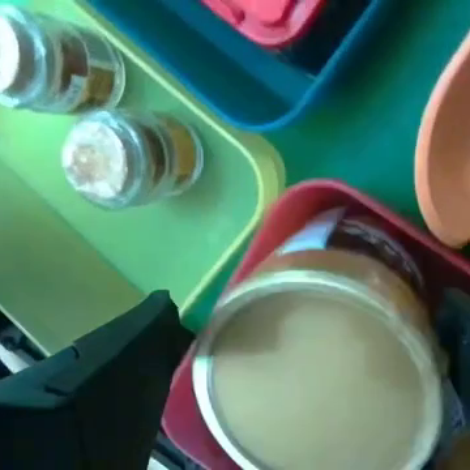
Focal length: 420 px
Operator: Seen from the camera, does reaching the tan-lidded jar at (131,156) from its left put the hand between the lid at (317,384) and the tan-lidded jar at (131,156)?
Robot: no
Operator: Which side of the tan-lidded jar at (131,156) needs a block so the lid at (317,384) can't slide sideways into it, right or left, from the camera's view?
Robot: right
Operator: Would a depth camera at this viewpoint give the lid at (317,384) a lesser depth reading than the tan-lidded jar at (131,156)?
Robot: yes
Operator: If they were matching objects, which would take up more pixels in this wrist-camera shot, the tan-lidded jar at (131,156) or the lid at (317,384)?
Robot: the lid
